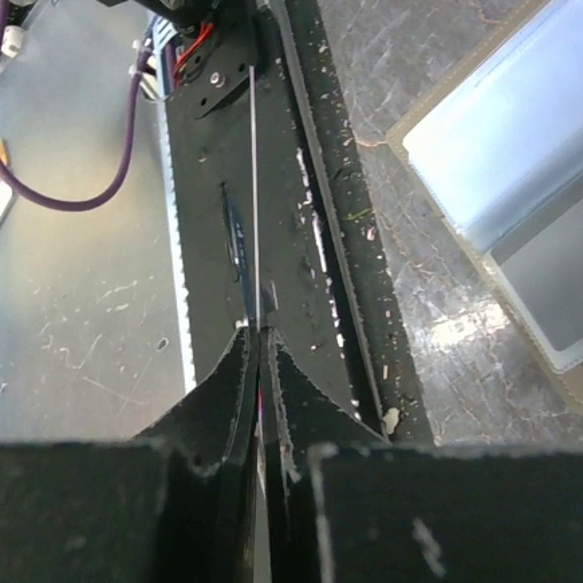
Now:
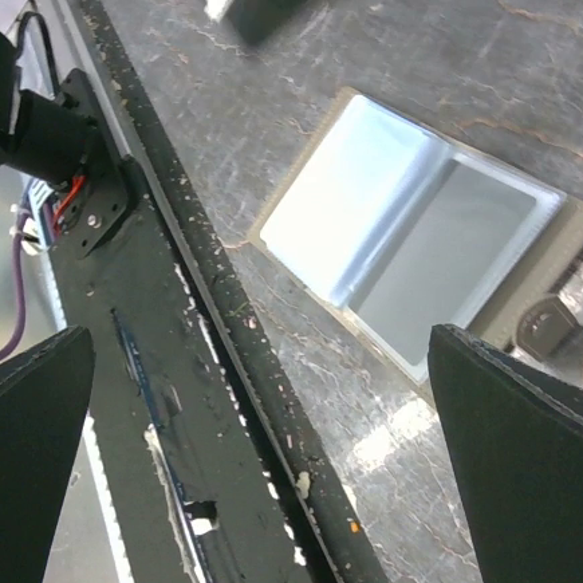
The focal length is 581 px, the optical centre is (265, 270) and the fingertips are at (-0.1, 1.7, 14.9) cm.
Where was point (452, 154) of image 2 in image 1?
out of view
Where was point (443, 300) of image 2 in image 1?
out of view
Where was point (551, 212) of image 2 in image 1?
out of view
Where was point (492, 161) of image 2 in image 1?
out of view
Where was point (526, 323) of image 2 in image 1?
out of view
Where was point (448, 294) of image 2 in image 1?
out of view
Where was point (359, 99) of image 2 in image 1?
out of view
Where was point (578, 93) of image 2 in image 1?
out of view
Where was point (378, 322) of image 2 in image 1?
[524, 285]
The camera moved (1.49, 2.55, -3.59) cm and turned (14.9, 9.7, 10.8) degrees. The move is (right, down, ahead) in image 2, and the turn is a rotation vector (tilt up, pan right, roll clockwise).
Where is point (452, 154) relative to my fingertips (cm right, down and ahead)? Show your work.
Match in image 1: out of view, so can't triangulate
Depth by eye ≈ 26.6 cm
Right of the camera = (x - centre x) · depth / focal length = (452 - 265) · 26.6 / 581 = 8.6 cm
Down from the camera = (y - centre y) · depth / focal length = (154 - 270) · 26.6 / 581 = -5.3 cm
From the fingertips = (right, down, depth) - fingertips = (8.6, -5.3, 26.6) - (-0.1, 1.7, 14.9) = (8.7, -7.0, 11.7) cm
Between the fingers? no
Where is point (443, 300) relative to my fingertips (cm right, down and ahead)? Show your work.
Match in image 1: out of view, so can't triangulate
Depth by eye ≈ 24.7 cm
Right of the camera = (x - centre x) · depth / focal length = (443 - 265) · 24.7 / 581 = 7.6 cm
Down from the camera = (y - centre y) · depth / focal length = (300 - 270) · 24.7 / 581 = 1.3 cm
From the fingertips = (right, down, depth) - fingertips = (7.6, 1.3, 24.7) - (-0.1, 1.7, 14.9) = (7.7, -0.4, 9.8) cm
Between the fingers? no
